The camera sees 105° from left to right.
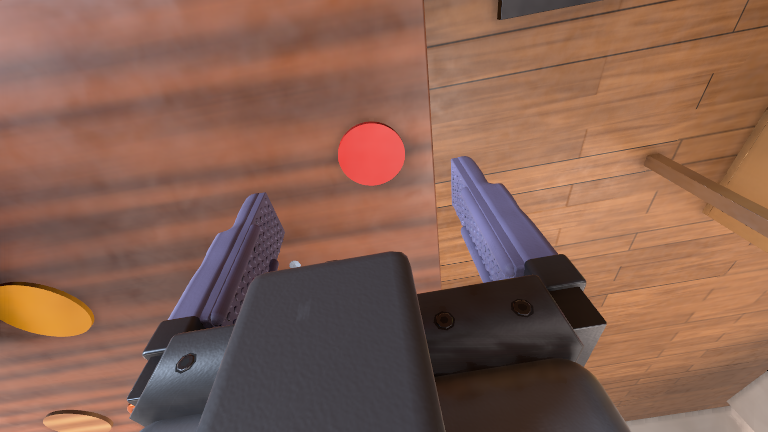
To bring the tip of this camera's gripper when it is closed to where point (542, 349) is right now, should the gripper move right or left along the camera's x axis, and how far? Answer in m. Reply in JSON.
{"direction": "right", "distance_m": 0.043}

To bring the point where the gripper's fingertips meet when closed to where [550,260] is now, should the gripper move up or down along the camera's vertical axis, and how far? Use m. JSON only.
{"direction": "down", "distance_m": 0.023}

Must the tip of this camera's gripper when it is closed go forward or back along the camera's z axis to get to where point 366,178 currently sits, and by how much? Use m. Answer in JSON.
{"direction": "forward", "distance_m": 0.119}

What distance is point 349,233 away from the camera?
321 millimetres

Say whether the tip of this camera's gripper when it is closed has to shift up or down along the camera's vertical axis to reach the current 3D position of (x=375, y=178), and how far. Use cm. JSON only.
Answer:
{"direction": "up", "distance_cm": 2.5}

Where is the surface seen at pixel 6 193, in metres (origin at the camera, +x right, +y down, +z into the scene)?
(-0.336, -0.020, 0.262)

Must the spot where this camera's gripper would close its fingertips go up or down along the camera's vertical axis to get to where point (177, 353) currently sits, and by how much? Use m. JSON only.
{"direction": "down", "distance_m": 0.043}

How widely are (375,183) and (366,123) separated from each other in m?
0.06

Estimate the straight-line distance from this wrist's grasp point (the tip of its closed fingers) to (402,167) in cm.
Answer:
12.9

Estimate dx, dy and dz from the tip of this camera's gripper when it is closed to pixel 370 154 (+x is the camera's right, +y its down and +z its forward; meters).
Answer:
(-0.001, -0.045, 0.104)

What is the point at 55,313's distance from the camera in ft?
1.16

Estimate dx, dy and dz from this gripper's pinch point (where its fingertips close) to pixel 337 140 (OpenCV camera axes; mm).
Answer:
(-29, -56, 100)

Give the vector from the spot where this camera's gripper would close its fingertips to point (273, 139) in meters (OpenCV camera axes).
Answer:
(-0.083, -0.056, 0.094)

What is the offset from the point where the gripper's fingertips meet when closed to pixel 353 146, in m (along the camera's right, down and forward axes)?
(-0.015, -0.051, 0.099)

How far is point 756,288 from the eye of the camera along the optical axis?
6.415ft

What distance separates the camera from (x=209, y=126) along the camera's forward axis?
0.24m

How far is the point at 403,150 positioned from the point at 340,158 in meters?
0.06

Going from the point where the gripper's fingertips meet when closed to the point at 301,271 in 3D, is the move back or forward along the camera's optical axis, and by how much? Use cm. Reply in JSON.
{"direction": "back", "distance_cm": 10.2}

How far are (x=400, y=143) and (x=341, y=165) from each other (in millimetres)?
56

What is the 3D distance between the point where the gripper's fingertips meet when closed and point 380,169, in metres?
0.12
